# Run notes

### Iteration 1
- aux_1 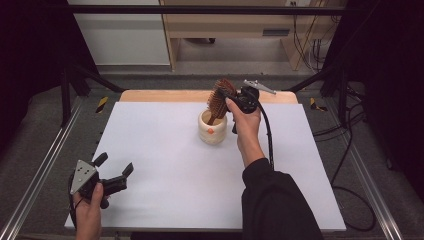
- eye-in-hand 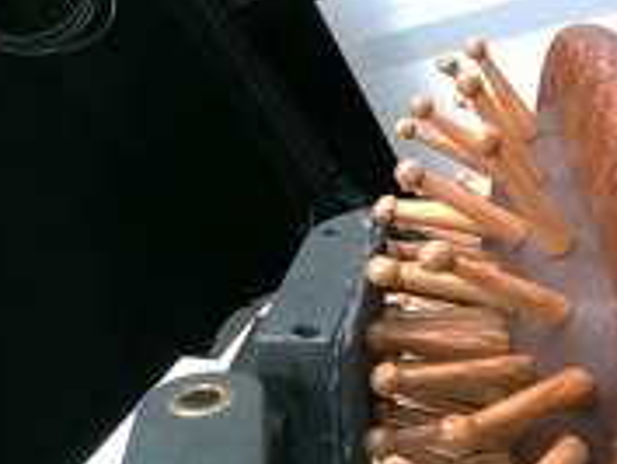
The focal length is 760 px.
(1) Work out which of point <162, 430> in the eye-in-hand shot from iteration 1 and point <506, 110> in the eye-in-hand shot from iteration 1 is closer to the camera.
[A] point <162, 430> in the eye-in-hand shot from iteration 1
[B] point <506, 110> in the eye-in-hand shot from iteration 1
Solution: A
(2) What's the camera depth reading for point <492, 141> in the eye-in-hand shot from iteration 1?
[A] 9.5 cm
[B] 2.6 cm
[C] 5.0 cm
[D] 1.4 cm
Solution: A

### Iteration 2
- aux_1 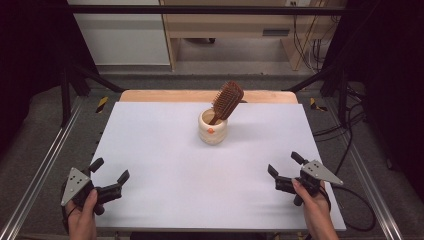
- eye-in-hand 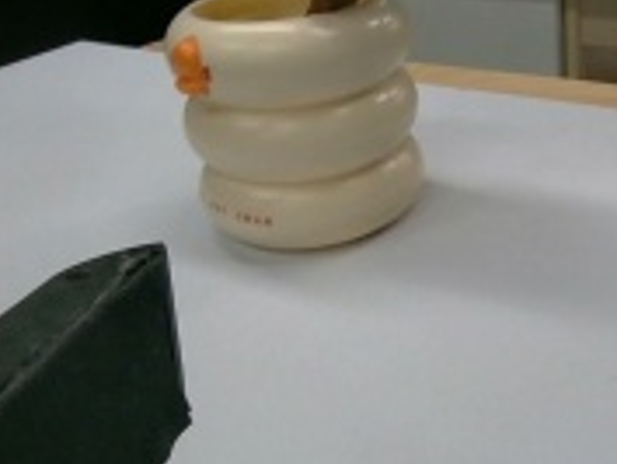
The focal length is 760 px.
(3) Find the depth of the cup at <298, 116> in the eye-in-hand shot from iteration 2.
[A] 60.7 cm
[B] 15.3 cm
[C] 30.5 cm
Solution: C
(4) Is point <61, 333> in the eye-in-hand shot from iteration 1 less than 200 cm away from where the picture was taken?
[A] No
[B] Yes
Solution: B
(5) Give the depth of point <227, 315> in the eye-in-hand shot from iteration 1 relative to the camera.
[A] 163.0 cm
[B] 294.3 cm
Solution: A
